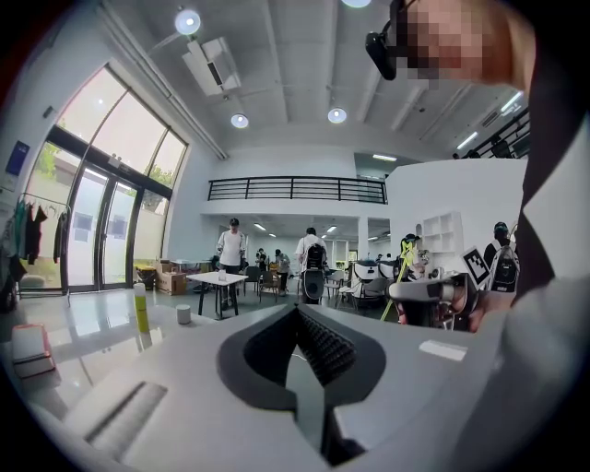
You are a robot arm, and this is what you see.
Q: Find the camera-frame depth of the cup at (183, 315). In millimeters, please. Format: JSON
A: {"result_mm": 590}
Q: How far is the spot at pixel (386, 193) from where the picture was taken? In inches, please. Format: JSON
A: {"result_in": 150.9}
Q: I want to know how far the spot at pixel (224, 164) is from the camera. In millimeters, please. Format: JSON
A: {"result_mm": 4583}
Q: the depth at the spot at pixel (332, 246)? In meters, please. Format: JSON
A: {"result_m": 8.247}
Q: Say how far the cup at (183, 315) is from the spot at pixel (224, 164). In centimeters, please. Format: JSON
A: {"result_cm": 545.9}
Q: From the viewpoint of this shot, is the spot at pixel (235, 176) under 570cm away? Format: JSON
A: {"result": true}
